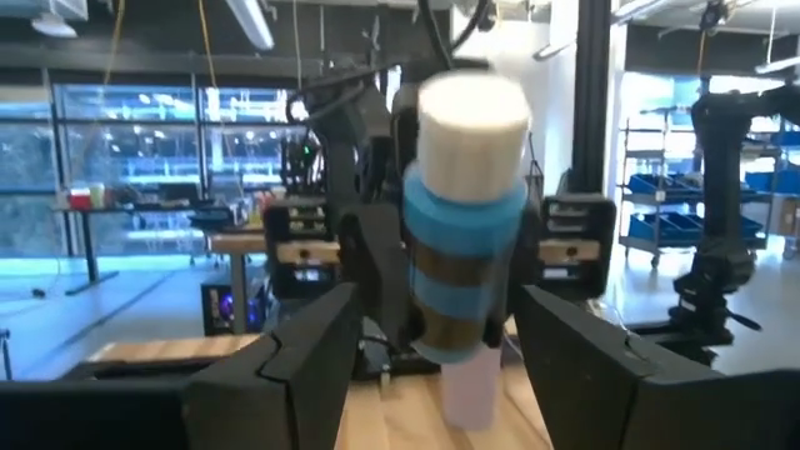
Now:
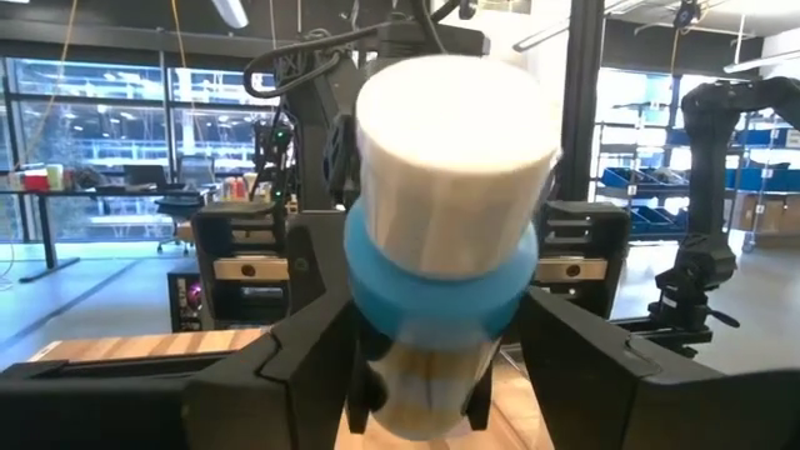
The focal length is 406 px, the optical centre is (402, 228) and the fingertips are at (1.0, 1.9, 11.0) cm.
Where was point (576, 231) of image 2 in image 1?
[575, 221]
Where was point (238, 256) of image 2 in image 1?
[295, 244]
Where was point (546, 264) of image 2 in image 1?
[549, 246]
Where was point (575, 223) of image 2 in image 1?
[573, 213]
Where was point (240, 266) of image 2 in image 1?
[298, 251]
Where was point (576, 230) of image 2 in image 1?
[575, 220]
